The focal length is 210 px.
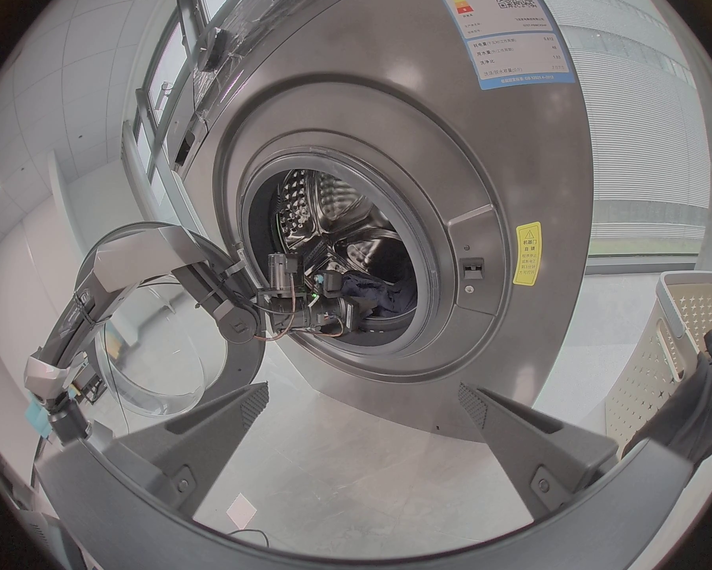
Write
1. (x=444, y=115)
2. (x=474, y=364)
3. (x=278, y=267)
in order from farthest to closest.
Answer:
1. (x=278, y=267)
2. (x=474, y=364)
3. (x=444, y=115)

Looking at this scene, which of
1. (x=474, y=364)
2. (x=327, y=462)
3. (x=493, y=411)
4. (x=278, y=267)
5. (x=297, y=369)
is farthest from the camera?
(x=297, y=369)

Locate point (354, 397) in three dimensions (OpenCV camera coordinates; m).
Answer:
(-0.004, 0.299, 0.503)

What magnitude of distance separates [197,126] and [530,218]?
0.418m

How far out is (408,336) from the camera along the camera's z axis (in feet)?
0.849

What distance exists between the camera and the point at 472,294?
0.592ft

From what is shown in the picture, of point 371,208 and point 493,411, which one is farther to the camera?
point 371,208

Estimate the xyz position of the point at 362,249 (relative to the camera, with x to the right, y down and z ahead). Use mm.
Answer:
(19, -106, 604)

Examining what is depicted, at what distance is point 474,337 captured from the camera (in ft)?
0.680

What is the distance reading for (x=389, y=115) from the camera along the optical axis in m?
0.126

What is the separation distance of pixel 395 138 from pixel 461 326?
0.197 metres

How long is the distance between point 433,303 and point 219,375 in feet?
1.450

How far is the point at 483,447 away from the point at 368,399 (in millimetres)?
303

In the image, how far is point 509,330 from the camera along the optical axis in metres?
0.174

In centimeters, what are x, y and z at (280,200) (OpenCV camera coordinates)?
(-12.8, -14.4, 32.3)

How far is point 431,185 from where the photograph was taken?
0.484 ft

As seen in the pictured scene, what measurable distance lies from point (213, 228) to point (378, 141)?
14.70 inches

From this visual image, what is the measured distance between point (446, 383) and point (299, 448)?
0.494 m

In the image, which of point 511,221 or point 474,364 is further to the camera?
point 474,364

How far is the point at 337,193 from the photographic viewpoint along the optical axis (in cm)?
52.7

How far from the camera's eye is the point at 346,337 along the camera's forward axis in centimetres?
37.5

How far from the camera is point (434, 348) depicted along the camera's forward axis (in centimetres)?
25.2
